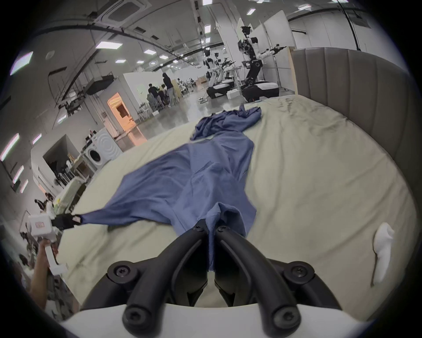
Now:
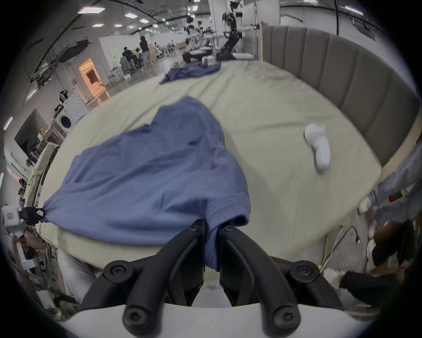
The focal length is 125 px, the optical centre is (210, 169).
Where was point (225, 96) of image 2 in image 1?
[289, 182]
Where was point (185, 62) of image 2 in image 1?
[210, 97]
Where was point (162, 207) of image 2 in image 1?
out of view
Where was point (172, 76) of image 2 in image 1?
[205, 129]
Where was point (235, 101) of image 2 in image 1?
[304, 193]
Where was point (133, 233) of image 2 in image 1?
out of view
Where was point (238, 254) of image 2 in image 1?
on the gripper
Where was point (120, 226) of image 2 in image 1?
out of view
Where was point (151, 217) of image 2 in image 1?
out of view
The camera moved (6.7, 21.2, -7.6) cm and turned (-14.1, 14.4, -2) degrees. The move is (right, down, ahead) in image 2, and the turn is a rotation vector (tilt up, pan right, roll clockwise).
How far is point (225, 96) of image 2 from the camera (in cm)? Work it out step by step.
Same point in image 1: (289, 182)
Lens distortion: too large to triangulate
Depth by eye ≈ 37.5 cm
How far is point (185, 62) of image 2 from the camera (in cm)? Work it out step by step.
Same point in image 1: (210, 97)
Lens distortion: too large to triangulate
Depth by eye ≈ 282.1 cm
